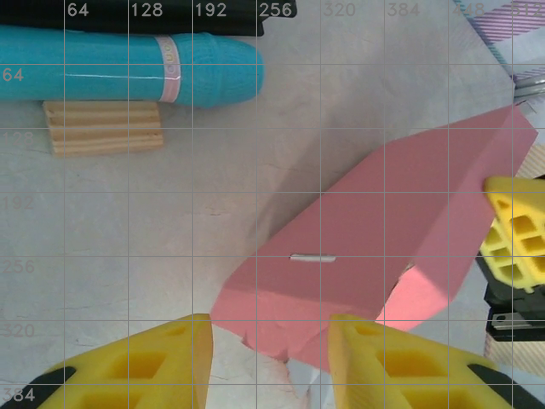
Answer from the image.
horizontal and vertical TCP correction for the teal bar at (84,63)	9 centimetres left / 6 centimetres up.
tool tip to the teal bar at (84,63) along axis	11 centimetres.
